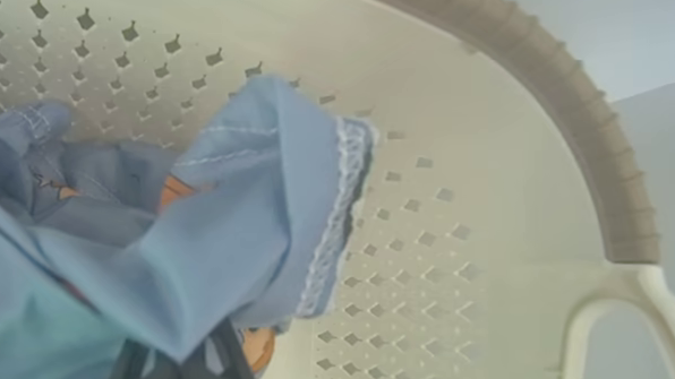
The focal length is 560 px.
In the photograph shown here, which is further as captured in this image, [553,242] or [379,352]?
[379,352]

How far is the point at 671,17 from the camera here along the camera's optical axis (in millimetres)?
275

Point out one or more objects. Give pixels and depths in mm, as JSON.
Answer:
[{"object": "cream basket", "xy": [493, 181], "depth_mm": 173}]

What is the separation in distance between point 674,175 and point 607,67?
10.2cm

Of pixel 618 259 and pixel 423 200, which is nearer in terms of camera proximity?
pixel 618 259

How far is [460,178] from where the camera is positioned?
0.180 meters

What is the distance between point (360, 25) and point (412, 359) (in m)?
0.113

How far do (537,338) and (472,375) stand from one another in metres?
0.024

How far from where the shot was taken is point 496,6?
149mm

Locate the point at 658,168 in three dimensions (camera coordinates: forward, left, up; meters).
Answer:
(0.381, -0.187, 0.011)

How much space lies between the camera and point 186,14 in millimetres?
159

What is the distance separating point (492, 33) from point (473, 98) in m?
0.019

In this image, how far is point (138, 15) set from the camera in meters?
0.159

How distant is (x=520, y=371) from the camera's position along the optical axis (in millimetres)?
167

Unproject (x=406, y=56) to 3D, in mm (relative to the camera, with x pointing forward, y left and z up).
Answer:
(165, -18, 36)

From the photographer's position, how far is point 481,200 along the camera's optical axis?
0.177m

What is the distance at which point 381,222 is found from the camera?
215 mm
